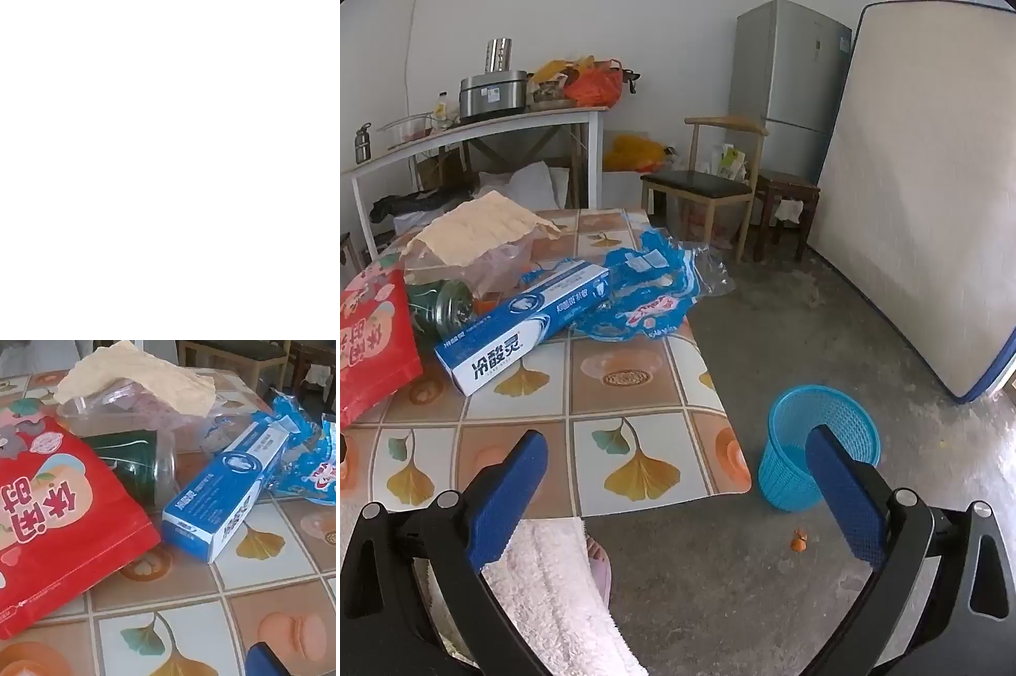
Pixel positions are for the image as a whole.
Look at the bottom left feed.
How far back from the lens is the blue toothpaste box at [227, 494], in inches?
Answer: 10.0 inches
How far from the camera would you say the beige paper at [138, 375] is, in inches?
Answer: 9.2 inches
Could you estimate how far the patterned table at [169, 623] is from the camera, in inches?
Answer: 8.0 inches
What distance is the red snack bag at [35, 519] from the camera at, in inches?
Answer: 7.8 inches
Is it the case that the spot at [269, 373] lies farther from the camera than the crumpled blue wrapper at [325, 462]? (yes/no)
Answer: yes
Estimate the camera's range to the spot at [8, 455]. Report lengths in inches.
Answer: 8.7 inches
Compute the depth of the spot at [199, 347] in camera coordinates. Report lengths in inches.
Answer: 47.8 inches
